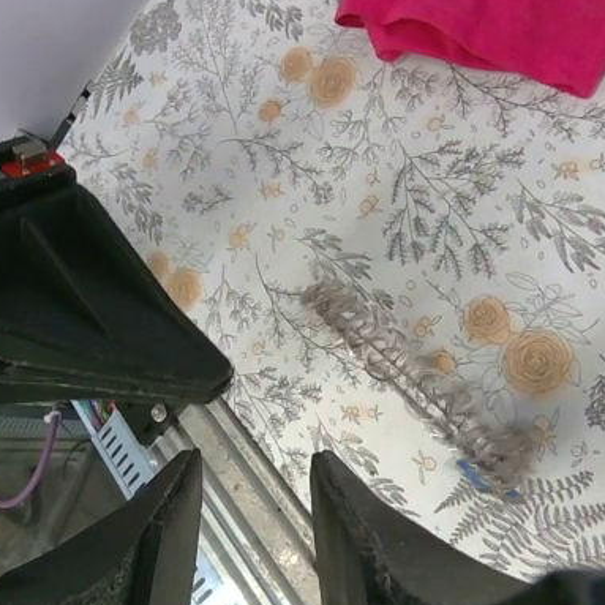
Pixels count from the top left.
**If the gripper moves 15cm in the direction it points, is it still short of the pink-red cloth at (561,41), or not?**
yep

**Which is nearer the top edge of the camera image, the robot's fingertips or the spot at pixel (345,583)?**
the robot's fingertips

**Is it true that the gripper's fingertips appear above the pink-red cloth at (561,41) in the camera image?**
nope

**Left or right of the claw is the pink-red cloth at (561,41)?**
right

